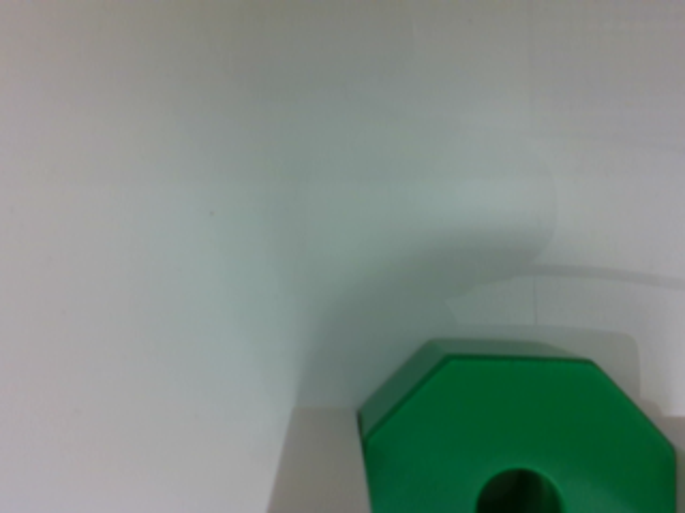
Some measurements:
distance from camera to the spot at pixel (7, 210): 146 mm.
distance camera to the spot at pixel (215, 462): 146 mm.
the spot at pixel (123, 456) z distance from camera: 146 mm.
